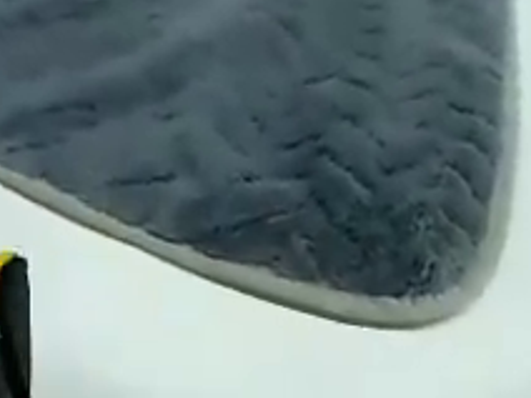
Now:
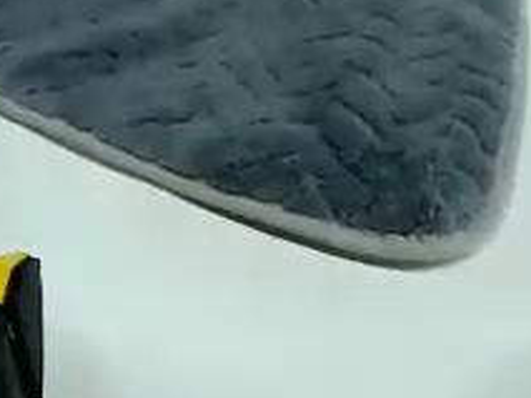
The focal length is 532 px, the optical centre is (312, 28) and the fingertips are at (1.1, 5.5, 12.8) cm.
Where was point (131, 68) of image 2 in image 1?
[112, 121]
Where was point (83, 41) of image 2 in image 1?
[62, 92]
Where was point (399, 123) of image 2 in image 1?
[388, 173]
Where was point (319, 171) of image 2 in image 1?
[307, 231]
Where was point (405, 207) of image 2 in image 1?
[396, 267]
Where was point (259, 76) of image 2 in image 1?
[243, 127]
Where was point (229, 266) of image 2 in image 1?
[224, 329]
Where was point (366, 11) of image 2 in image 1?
[352, 50]
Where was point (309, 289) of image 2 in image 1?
[305, 352]
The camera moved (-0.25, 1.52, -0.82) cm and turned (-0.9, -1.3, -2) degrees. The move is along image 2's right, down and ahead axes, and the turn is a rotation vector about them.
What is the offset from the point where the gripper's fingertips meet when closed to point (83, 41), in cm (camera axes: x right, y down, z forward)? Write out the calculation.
In image 1: (62, 92)
Lens distortion: too large to triangulate
Estimated depth ≈ 22.6 cm
Right of the camera ≈ -10.4 cm
Down from the camera ≈ 0.6 cm
Offset = (right, down, depth) − fingertips = (-10.4, 0.6, 22.6) − (1.1, 5.5, 12.8) = (-11.5, -4.9, 9.8) cm
Would the fingertips close on that exact spot? no
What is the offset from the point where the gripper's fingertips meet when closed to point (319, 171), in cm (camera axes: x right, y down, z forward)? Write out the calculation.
In image 1: (307, 231)
Lens distortion: too large to triangulate
Estimated depth ≈ 17.5 cm
Right of the camera = (x − centre x) × depth / focal length = (319 − 312) × 17.5 / 532 = 0.2 cm
Down from the camera = (y − centre y) × depth / focal length = (171 − 28) × 17.5 / 532 = 4.7 cm
Offset = (right, down, depth) − fingertips = (0.2, 4.7, 17.5) − (1.1, 5.5, 12.8) = (-0.9, -0.8, 4.7) cm
Would the fingertips close on that exact spot? no
